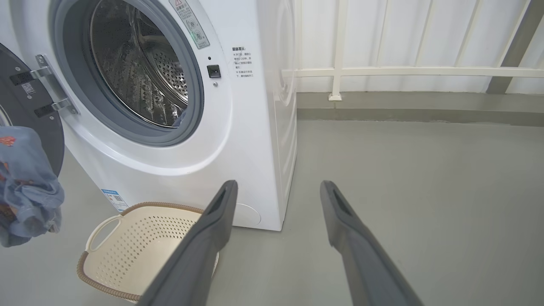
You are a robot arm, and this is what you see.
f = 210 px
whats closer to the camera the basket at <140, 251> or the white railing at <403, 72>
a: the basket
b: the white railing

a

whats closer to the camera the spot at <389, 84> or the spot at <156, 160>
a: the spot at <156, 160>
b: the spot at <389, 84>

a

Estimate the camera's range to the spot at <314, 263>.
a: 19.5 inches
b: 11.4 inches

a

